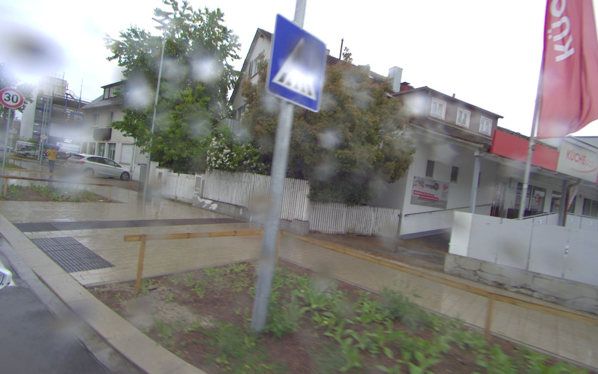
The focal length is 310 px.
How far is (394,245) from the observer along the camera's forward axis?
9594mm

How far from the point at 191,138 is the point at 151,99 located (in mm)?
6119

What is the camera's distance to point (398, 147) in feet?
30.8

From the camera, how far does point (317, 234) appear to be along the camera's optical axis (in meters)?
9.41

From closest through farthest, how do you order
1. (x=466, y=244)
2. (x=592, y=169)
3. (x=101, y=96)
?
1. (x=466, y=244)
2. (x=592, y=169)
3. (x=101, y=96)

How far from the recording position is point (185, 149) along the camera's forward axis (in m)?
14.5

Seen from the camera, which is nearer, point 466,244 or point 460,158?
point 466,244

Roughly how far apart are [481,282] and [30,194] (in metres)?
13.4

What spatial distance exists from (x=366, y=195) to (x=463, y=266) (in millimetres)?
4161

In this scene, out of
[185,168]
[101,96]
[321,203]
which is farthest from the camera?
[101,96]

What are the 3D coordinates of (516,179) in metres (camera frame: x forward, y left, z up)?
(16.18, -11.39, 0.79)

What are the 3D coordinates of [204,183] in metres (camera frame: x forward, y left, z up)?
(12.69, 3.98, 0.46)

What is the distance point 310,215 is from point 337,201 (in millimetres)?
1048

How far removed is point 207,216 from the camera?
1125 cm

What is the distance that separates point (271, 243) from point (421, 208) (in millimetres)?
6709

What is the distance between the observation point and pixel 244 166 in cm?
1122

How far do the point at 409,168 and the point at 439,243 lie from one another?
106 inches

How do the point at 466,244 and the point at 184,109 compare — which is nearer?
the point at 466,244

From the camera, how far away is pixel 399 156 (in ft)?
30.0

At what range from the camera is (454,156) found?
484 inches

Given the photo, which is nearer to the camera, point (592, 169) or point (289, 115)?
point (289, 115)

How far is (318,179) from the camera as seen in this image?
925 centimetres

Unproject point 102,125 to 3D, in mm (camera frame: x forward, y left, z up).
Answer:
(31003, 19905, 6797)
